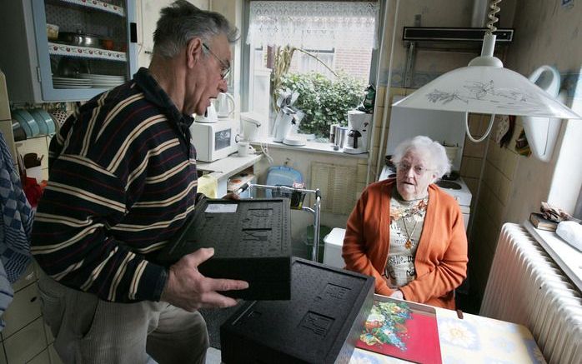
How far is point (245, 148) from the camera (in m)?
3.035
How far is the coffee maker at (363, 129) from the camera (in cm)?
297.5
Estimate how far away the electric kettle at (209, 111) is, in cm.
267.8
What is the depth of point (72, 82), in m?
1.635
